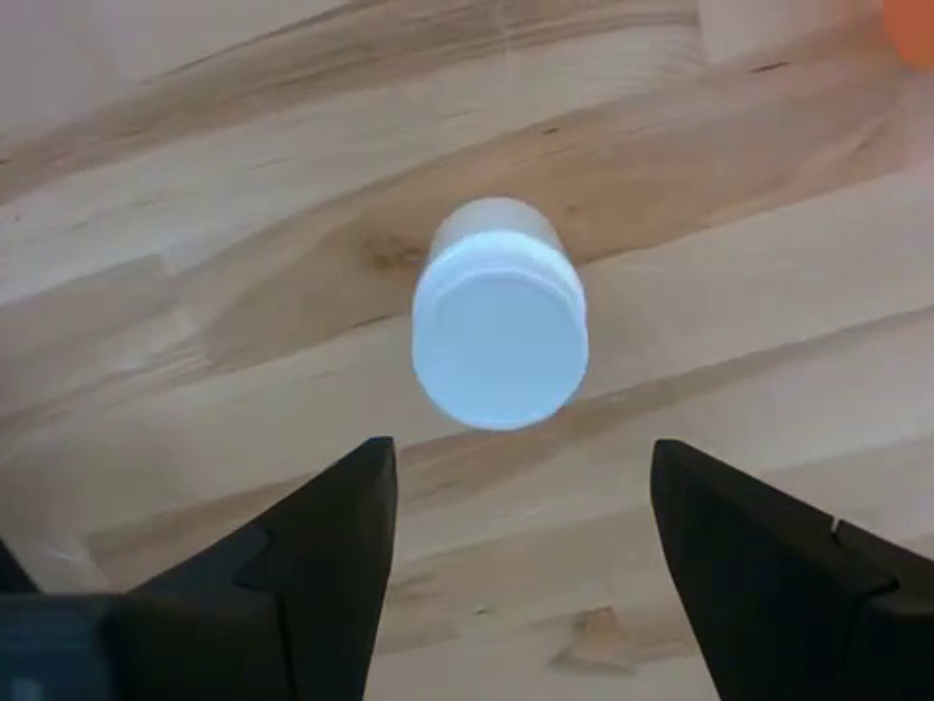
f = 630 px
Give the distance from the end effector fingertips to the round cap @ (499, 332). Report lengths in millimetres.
29 mm

